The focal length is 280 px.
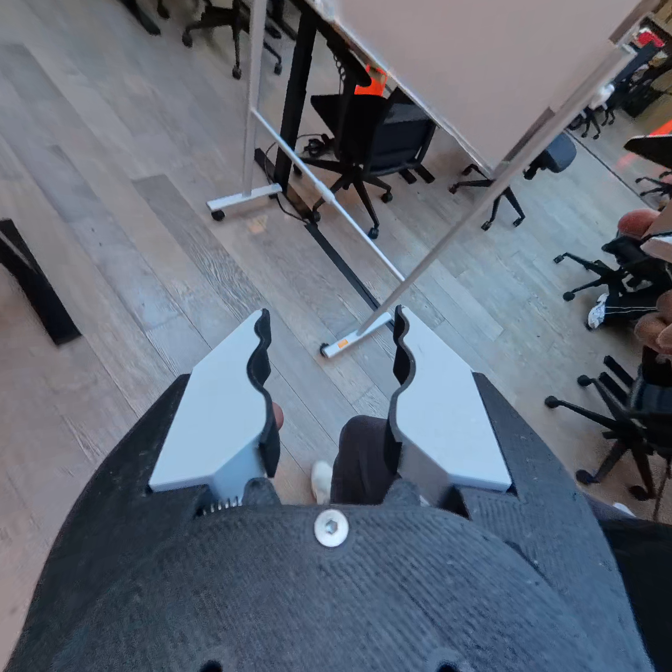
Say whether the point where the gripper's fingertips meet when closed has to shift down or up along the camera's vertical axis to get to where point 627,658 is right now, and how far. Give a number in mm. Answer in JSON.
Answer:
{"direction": "down", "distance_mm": 60}

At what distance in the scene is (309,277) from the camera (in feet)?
4.930

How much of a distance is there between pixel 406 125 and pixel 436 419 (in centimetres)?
164.7

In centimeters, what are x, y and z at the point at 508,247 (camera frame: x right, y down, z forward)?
(137.5, -70.8, 224.9)

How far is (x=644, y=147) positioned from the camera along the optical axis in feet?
0.538

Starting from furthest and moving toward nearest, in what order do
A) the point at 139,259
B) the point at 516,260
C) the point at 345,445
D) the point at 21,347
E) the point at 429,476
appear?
1. the point at 516,260
2. the point at 139,259
3. the point at 21,347
4. the point at 345,445
5. the point at 429,476

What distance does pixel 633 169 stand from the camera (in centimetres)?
430.6

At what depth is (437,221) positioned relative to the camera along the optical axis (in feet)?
6.868

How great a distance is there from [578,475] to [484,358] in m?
0.750

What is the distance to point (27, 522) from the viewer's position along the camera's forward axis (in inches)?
31.68

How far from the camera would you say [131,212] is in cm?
132.0

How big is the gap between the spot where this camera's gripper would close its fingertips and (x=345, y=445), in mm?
369

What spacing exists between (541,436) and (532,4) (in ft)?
5.669

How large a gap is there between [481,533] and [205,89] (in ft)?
8.593

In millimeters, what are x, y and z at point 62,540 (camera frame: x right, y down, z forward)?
(-51, 38, 52)

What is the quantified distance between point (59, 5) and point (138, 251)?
191.3cm

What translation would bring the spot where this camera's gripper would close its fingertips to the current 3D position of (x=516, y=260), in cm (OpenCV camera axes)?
(141.7, -58.1, 206.1)

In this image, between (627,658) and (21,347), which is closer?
(627,658)

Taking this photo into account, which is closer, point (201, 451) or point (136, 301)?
point (201, 451)

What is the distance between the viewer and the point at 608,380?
74.08 inches

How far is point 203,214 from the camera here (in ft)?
4.752

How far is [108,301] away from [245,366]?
1362 millimetres

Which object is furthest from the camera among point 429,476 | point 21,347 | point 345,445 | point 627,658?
point 21,347

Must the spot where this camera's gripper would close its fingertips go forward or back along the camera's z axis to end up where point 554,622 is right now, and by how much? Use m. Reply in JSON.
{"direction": "back", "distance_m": 0.112}

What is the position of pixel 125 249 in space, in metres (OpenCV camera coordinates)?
(-0.923, -0.380, 1.236)

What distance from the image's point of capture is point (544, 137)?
55.9 cm

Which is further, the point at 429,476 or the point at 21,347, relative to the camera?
the point at 21,347
